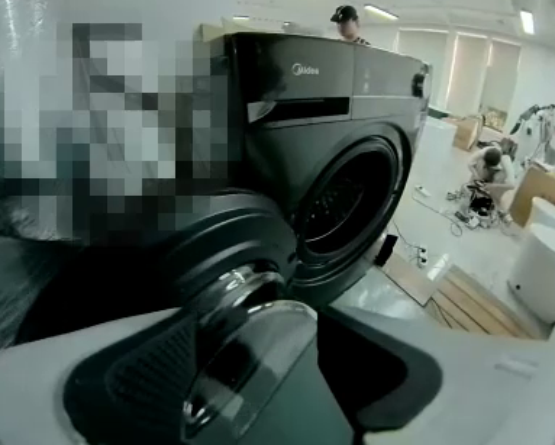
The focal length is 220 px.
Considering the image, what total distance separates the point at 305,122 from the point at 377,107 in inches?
7.31

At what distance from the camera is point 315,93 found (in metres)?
0.306

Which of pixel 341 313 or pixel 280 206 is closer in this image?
pixel 341 313

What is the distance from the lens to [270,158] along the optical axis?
0.337 meters

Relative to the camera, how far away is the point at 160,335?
0.061 metres

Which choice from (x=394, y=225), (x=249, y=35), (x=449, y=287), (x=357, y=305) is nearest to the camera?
(x=249, y=35)

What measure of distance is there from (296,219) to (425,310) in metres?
0.873

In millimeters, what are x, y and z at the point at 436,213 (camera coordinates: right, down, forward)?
(1544, -58, 1883)

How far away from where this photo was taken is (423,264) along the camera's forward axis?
4.576ft

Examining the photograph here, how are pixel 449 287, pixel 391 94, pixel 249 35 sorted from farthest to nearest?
1. pixel 449 287
2. pixel 391 94
3. pixel 249 35

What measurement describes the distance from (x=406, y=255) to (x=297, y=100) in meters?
1.519

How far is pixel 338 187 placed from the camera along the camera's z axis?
72.1cm

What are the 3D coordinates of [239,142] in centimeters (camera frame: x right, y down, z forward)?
(-5.5, -11.7, 30.4)

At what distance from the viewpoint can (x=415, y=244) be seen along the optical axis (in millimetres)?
1559

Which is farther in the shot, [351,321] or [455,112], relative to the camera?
[455,112]

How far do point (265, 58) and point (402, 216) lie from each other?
77.32 inches

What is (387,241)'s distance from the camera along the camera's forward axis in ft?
3.636

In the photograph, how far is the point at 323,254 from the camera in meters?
0.642

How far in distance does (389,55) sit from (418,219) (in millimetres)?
1840

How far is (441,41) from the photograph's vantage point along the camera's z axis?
363.9cm

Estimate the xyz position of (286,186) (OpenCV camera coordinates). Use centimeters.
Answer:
(1.6, -6.5, 38.6)

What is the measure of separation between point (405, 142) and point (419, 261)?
1.208 metres
